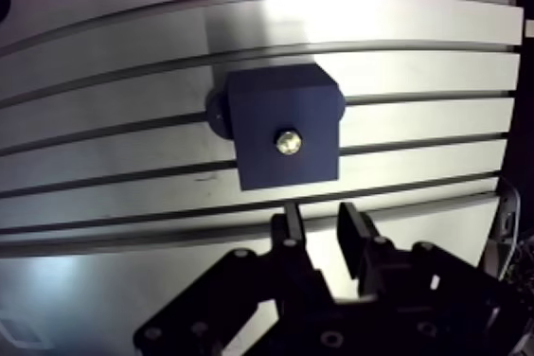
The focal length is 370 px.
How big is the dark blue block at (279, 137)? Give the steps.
Physical size ~ 9.5 cm
Edge pixels: (271, 67), (285, 186)
Size in pixels = sqrt((285 - 271)**2 + (186 - 67)**2) = 120 px
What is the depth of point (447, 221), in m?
0.38
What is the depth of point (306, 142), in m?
0.25
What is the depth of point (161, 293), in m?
0.40
